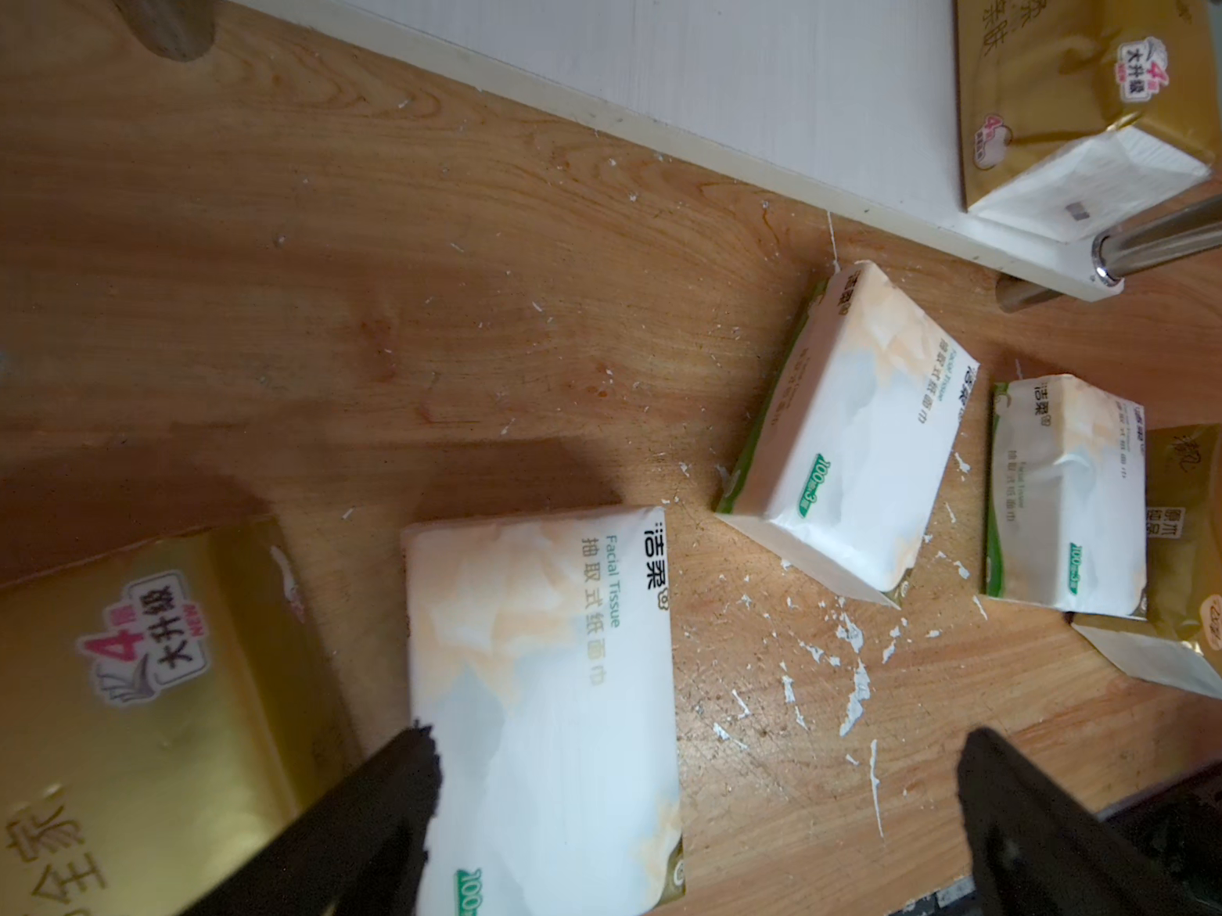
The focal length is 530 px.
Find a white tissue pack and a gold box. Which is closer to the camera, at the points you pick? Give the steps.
White tissue pack: pixel (1065, 533), depth ≈ 30.0 cm
Gold box: pixel (142, 731), depth ≈ 11.8 cm
Compare the depths: 11.8 < 30.0
Closer to the camera: gold box
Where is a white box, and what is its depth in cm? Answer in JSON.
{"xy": [538, 601], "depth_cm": 17.4}
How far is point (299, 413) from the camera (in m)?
0.194
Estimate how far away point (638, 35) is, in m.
0.195
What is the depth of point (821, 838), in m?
0.277
